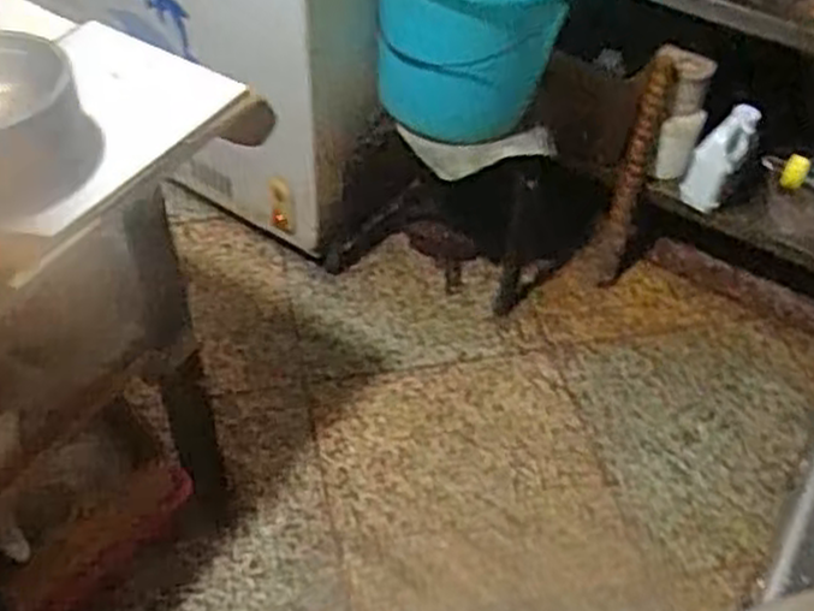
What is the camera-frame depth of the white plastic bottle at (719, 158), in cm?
180.7
